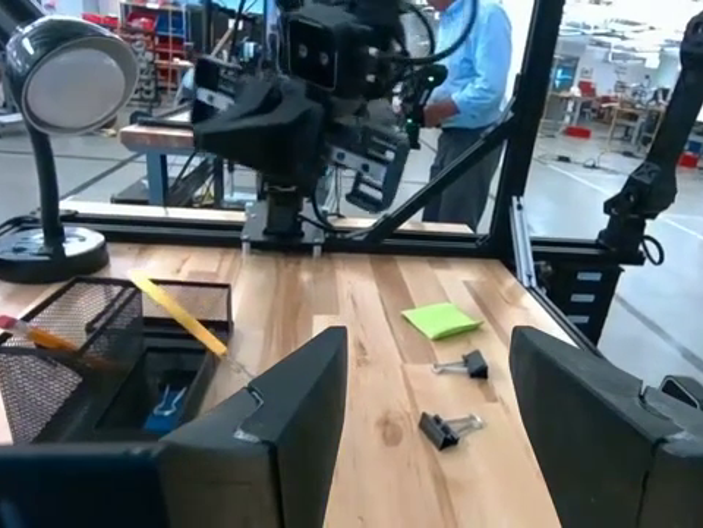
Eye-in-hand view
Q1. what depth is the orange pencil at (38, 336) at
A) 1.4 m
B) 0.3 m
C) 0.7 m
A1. B)

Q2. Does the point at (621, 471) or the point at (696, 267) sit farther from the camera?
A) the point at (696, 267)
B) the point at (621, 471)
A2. A)

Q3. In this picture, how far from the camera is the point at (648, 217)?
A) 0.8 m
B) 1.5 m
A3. A)

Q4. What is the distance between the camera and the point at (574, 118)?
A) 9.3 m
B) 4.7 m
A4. B)

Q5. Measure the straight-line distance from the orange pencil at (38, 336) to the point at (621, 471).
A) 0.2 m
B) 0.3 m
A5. B)

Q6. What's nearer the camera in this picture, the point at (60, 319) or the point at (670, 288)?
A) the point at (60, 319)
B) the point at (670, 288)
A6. A)

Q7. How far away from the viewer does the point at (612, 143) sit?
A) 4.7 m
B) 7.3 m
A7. A)

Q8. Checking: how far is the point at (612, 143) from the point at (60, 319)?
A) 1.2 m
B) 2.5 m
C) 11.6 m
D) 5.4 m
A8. D)

